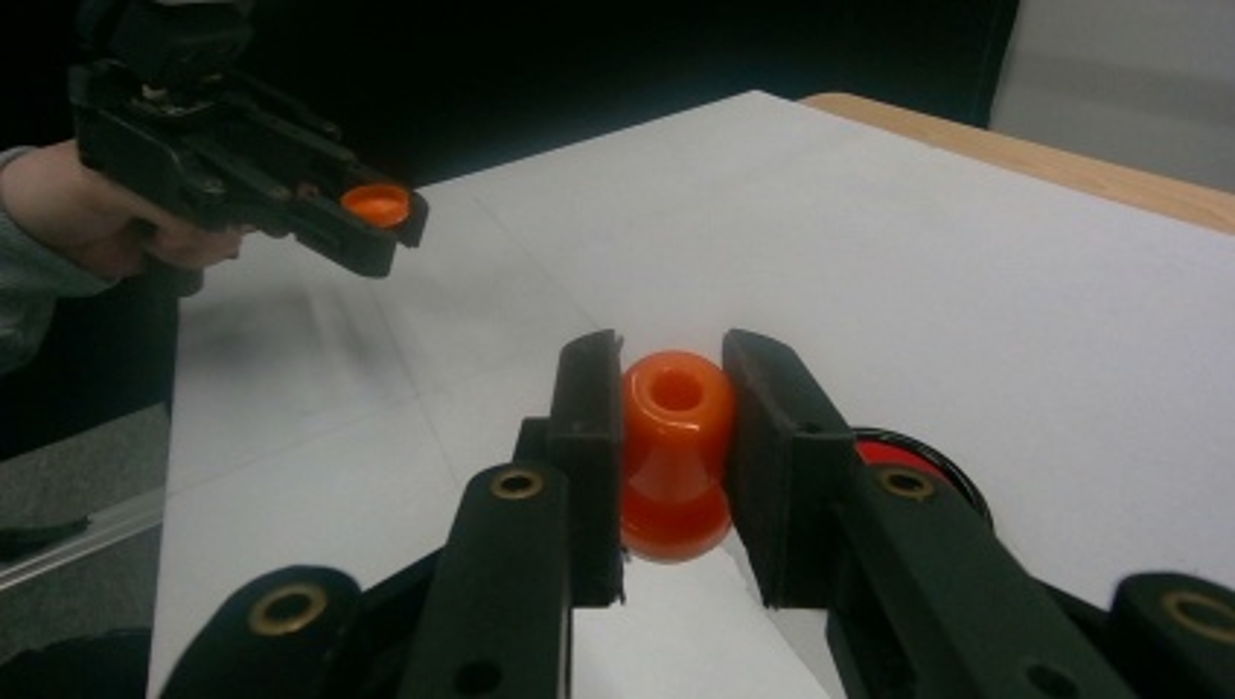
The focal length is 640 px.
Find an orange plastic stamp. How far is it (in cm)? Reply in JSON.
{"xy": [674, 385], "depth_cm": 9.5}
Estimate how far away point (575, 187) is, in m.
0.454
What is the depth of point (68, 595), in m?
1.084
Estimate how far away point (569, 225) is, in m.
0.410
